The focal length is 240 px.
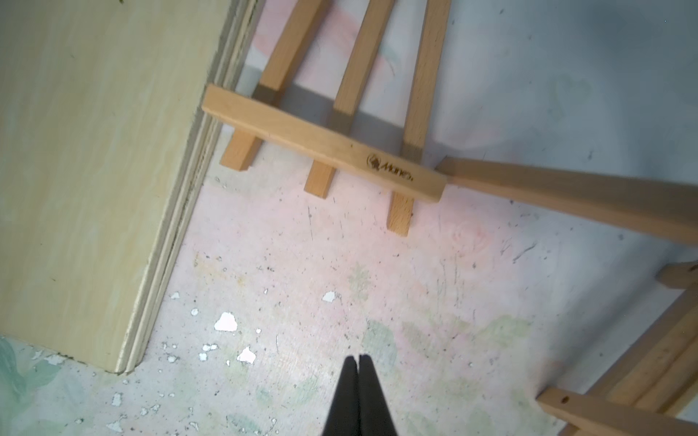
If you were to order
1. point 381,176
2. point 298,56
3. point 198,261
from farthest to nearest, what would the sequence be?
1. point 198,261
2. point 298,56
3. point 381,176

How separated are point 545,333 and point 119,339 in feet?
1.279

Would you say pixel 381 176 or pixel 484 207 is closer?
pixel 381 176

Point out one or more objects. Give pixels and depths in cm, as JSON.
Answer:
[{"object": "easel", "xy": [325, 141], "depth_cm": 18.8}]

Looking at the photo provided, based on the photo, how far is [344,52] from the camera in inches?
9.33

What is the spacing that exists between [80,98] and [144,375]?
0.248m

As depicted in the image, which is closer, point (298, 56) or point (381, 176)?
point (381, 176)

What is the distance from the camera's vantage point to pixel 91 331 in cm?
21.5

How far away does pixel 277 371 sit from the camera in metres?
0.235

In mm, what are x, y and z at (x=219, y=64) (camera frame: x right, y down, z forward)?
(-119, -135, 221)

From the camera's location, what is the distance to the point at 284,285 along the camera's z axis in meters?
0.235

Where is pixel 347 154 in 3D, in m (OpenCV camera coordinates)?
(-0.002, -0.050, 0.188)

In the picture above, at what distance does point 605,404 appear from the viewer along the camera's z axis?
0.178 metres

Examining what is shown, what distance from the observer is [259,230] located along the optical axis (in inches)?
9.28

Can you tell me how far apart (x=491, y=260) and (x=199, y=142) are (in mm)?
291

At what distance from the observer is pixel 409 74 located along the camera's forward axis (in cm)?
23.6

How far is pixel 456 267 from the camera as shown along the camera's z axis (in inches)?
9.23

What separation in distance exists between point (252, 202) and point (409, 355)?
20.4 centimetres
